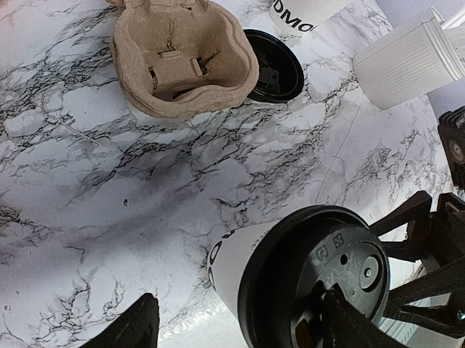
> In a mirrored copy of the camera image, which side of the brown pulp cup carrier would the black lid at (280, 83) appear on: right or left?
Left.
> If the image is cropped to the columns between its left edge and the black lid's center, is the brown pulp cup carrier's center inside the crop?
Yes.
